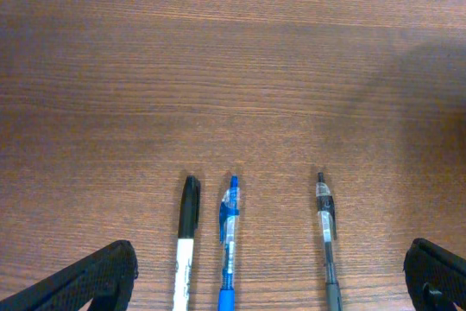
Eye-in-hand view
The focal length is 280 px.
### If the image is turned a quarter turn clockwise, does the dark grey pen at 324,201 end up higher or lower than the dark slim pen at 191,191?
lower

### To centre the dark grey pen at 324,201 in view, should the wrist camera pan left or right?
right

